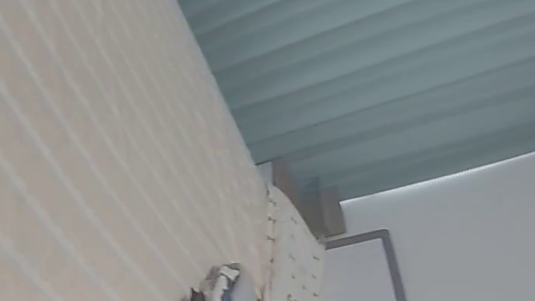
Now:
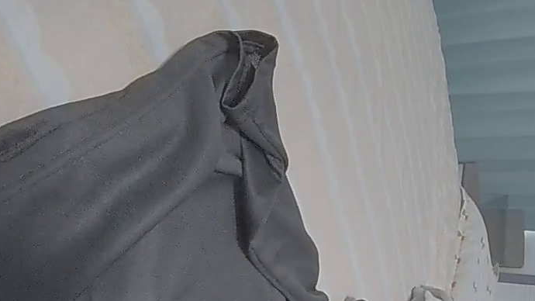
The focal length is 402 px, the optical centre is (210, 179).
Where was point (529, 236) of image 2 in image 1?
[346, 205]
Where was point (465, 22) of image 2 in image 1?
[236, 44]
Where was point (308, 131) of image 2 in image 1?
[40, 166]
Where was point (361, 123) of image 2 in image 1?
[99, 152]
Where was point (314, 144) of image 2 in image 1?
[48, 174]
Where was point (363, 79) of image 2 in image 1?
[95, 121]
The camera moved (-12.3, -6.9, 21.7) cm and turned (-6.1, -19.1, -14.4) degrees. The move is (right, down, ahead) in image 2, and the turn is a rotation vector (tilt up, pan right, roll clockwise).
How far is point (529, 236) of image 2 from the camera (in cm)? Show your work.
In image 1: (346, 205)
Lens distortion: too large to triangulate
Depth by eye ≈ 151.7 cm
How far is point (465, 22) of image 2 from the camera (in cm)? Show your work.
In image 1: (236, 44)
Lens distortion: too large to triangulate
Depth by eye ≈ 125.4 cm
